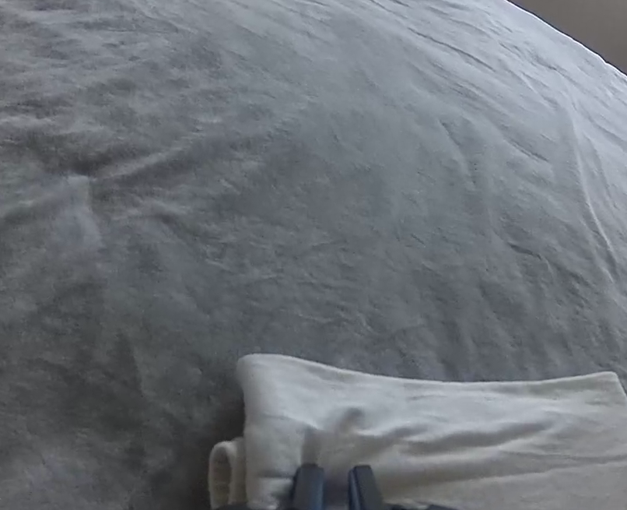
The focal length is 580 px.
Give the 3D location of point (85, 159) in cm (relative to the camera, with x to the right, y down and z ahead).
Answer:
(-10.2, -4.6, 24.9)

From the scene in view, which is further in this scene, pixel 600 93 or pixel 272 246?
pixel 600 93

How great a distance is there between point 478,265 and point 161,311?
173 mm

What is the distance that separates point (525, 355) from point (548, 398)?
0.172 feet

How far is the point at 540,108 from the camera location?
1.947 ft

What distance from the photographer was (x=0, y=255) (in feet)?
0.633

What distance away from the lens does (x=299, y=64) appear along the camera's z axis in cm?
41.1

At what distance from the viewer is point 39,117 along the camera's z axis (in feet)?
0.849

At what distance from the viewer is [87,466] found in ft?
0.498

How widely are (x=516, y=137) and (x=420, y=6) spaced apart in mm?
375

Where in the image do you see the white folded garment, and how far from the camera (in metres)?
[460,441], 0.178 metres

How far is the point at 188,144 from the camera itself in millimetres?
283

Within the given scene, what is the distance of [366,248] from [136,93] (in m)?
0.153

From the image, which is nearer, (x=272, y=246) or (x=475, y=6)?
(x=272, y=246)

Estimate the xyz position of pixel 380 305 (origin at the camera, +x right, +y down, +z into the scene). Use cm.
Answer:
(2.9, 2.1, 24.8)

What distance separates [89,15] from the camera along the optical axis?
0.358 metres

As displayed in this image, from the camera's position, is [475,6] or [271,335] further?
[475,6]

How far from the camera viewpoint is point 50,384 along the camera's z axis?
0.166 m
